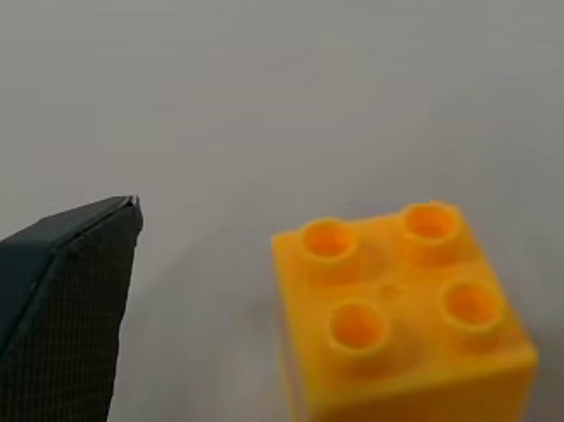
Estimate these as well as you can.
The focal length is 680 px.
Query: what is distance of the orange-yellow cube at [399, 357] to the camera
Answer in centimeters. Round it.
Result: 9 cm
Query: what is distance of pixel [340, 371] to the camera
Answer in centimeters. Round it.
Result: 9 cm
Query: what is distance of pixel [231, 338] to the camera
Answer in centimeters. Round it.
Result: 13 cm
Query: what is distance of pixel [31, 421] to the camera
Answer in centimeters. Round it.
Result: 7 cm
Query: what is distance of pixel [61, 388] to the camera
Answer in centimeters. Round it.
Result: 7 cm
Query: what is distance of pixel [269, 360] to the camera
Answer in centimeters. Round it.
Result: 12 cm
